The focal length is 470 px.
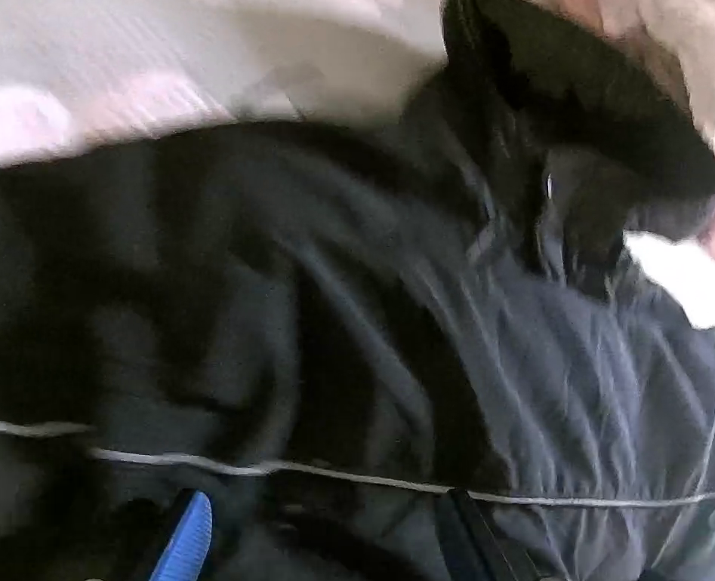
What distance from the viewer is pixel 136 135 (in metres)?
0.198

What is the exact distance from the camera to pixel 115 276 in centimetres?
14.6

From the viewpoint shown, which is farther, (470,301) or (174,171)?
(470,301)

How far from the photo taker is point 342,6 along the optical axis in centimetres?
35.7

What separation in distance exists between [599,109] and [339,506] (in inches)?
13.47

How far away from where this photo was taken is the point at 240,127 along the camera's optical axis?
0.201 metres

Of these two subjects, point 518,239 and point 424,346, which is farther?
point 518,239

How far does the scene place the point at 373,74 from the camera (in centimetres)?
31.3

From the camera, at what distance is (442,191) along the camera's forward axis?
0.234 metres

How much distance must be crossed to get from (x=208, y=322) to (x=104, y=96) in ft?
0.475

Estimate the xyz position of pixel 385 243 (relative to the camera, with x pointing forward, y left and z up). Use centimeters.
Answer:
(20.6, -1.2, 2.1)

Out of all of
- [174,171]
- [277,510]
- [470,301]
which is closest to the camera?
[277,510]

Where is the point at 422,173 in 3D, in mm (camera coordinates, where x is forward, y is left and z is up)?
(233, -33, 60)

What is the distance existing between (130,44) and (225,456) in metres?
0.238

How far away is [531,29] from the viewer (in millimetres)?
301

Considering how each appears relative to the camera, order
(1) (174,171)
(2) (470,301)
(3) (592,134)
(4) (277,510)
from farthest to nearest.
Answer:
1. (3) (592,134)
2. (2) (470,301)
3. (1) (174,171)
4. (4) (277,510)

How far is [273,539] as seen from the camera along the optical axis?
0.134m

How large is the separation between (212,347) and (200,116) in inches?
5.29

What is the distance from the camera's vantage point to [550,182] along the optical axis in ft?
0.875

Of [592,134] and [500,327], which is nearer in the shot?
[500,327]

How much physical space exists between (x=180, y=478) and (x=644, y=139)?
0.377m

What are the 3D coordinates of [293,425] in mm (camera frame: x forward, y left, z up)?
(155, 22, -46)

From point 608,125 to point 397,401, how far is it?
291mm
